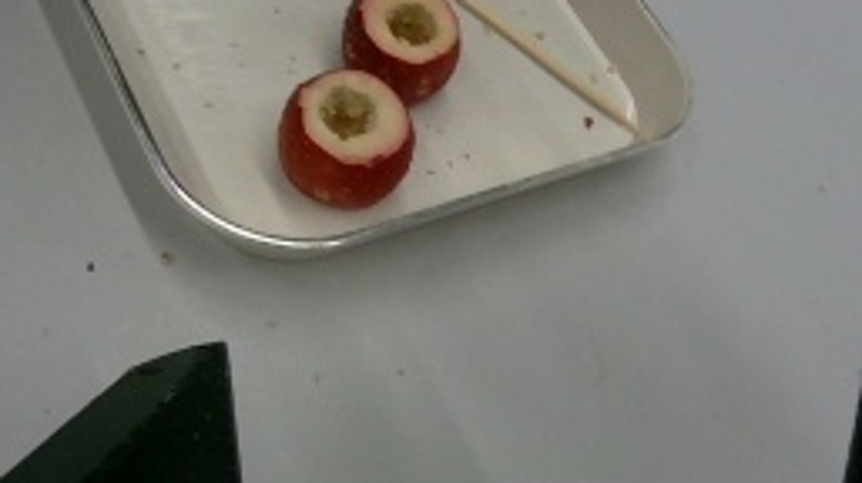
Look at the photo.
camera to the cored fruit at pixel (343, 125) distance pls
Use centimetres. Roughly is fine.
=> Approximately 17 centimetres.
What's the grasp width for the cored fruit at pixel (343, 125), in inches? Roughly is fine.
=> Approximately 1 inch.
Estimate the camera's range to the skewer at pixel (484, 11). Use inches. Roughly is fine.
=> Approximately 9 inches.
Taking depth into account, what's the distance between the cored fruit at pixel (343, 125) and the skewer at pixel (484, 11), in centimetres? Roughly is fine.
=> Approximately 8 centimetres.
